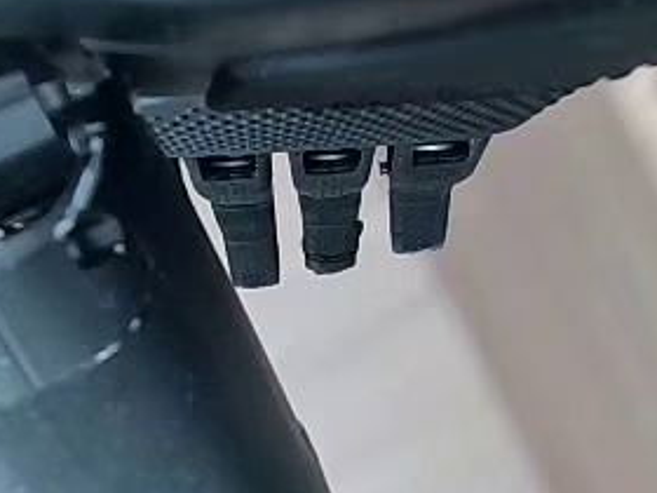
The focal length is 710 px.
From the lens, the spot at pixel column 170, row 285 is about 61 mm away.
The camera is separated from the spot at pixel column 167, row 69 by 57 mm.
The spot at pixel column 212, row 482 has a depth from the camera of 64 mm.
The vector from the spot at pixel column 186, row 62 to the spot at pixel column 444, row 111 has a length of 29 mm.
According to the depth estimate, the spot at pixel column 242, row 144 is 81 mm from the camera.
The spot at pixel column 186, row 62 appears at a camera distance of 56 mm.
